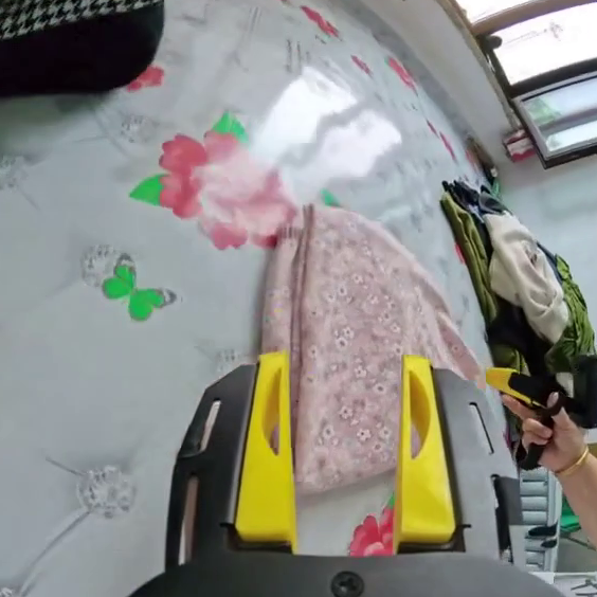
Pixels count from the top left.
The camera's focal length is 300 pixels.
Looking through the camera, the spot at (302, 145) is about 425 mm away.
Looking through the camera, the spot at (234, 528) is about 57 mm away.
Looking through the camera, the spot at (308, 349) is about 260 mm away.
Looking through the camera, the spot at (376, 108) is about 716 mm away.
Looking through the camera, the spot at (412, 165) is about 732 mm away.
